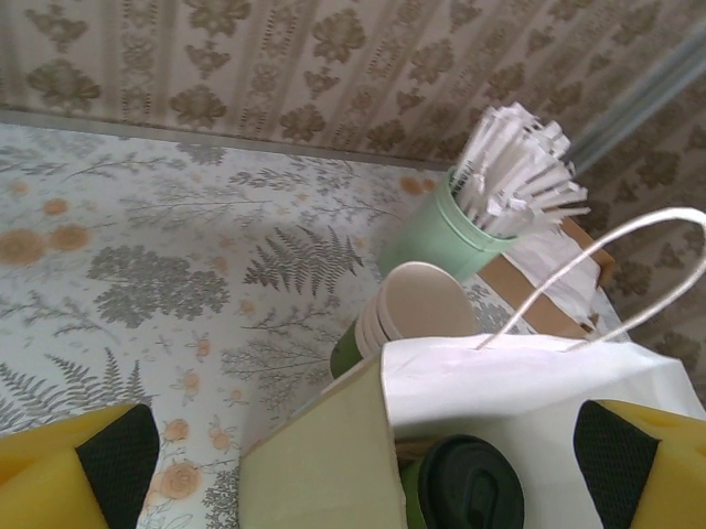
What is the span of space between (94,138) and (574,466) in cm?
56.6

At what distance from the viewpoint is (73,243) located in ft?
1.349

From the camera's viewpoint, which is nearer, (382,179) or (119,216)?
(119,216)

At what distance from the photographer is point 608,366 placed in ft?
0.880

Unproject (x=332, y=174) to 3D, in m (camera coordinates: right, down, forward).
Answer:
(-0.035, -0.130, 0.617)

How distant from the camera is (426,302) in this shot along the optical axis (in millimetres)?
370

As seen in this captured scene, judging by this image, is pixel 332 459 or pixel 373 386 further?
pixel 332 459

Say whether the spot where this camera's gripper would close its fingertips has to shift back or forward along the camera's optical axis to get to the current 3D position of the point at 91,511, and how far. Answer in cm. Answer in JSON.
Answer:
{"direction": "back", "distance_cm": 2.0}

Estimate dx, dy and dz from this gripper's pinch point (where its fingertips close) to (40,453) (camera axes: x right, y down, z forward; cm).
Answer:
(-5.4, -0.3, -2.3)

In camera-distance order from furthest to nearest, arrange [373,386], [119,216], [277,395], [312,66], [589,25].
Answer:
[589,25]
[312,66]
[119,216]
[277,395]
[373,386]

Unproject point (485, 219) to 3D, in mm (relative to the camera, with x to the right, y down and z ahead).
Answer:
(126, -44, 419)

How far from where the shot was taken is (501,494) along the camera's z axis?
1.052ft

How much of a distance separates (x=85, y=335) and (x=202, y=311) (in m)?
0.102

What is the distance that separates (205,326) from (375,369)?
0.297 meters

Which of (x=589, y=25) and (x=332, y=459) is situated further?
(x=589, y=25)

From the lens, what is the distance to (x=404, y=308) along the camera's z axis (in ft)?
1.129

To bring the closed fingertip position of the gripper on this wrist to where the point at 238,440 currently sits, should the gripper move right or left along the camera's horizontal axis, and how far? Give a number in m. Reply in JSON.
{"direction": "left", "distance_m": 0.107}

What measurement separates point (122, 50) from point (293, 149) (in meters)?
0.244

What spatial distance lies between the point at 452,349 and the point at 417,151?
1.913ft

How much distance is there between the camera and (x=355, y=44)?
0.526 metres

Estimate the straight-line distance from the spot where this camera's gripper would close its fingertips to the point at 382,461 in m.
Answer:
0.079

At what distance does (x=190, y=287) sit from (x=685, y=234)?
2.510 ft

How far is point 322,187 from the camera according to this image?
59.5 cm

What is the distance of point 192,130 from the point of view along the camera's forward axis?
0.569 m

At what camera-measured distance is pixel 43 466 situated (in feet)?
0.217

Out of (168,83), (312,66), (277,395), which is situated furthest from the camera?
(312,66)

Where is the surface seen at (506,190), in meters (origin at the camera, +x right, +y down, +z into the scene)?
(0.152, -0.076, 0.434)
